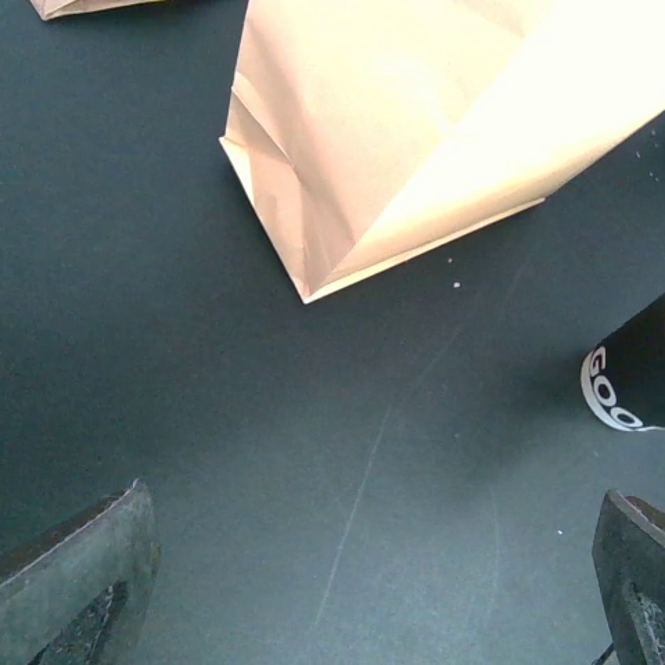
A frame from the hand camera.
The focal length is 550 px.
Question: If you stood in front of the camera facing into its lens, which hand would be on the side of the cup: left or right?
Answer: Left.

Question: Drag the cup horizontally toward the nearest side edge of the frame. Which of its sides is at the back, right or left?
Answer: Left.

